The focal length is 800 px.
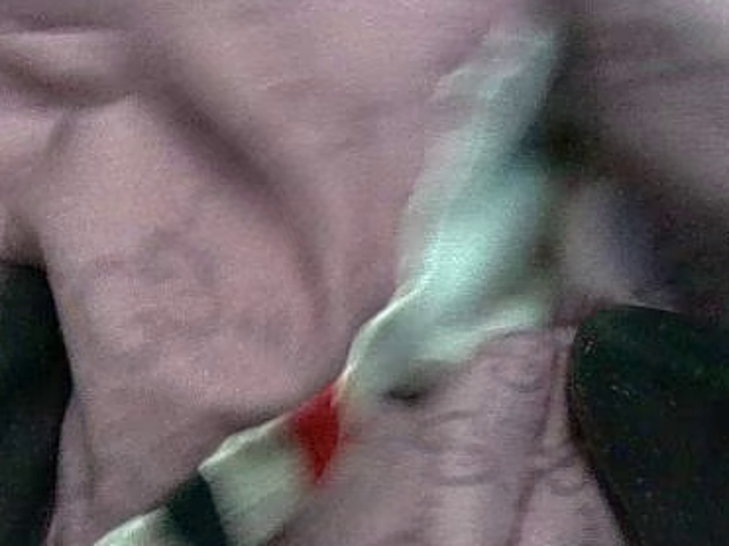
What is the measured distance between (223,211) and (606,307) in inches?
1.87

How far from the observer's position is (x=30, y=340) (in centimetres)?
7.8

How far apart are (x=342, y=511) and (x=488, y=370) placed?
0.026 metres

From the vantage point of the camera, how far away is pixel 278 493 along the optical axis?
0.078m

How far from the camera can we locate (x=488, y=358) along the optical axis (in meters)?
0.100

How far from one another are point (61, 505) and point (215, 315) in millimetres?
26

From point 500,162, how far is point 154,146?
4.1 cm

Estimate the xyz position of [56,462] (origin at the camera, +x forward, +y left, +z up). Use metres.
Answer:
(0.082, 0.033, -0.020)

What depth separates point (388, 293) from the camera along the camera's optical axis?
0.086 metres

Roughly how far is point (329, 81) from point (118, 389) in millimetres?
39

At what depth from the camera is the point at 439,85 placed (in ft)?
0.301

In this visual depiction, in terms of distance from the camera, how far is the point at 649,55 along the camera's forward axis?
9.2 centimetres

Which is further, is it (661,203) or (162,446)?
(661,203)

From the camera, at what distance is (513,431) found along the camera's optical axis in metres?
0.096

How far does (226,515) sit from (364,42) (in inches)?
2.05

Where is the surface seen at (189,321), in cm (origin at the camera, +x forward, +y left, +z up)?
(7.9, 1.8, -0.5)

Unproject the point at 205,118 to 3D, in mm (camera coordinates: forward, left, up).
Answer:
(90, 18, 18)

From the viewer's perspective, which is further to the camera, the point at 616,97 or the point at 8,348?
the point at 616,97

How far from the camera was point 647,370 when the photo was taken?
8.6 cm

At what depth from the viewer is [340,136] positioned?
0.085 metres
